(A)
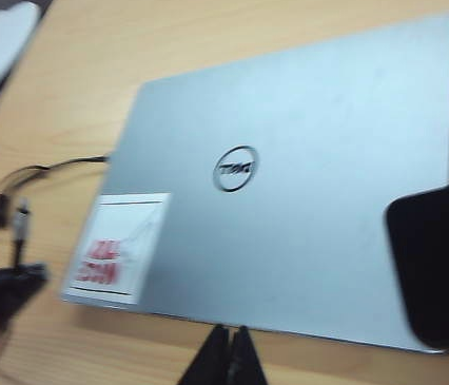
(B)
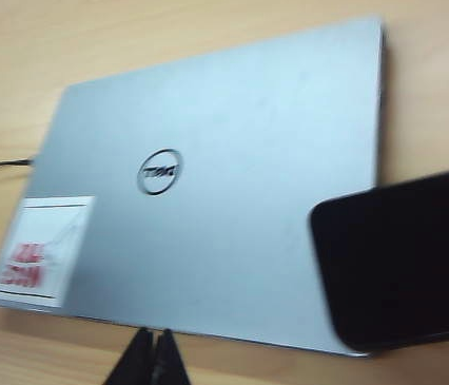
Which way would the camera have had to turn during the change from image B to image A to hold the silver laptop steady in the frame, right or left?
right
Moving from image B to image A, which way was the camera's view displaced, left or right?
left
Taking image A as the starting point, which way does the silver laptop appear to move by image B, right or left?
left
